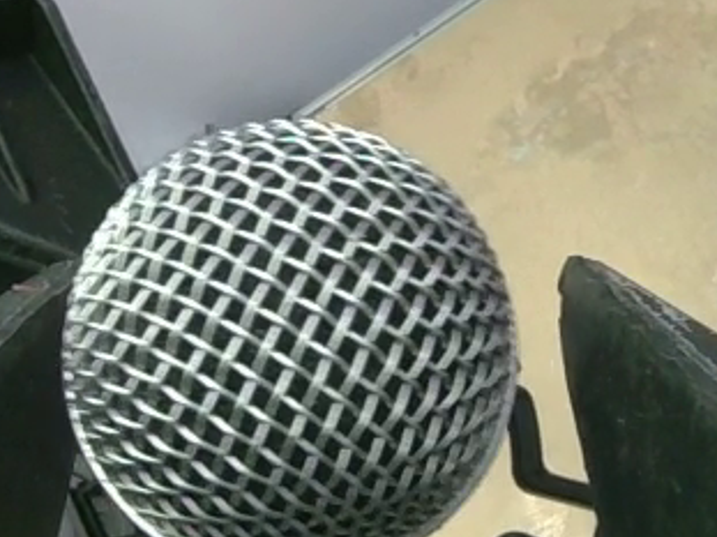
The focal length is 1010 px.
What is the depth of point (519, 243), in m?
0.655
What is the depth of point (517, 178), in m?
0.685
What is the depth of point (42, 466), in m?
0.117
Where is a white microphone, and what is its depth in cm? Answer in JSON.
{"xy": [289, 333], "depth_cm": 9.7}
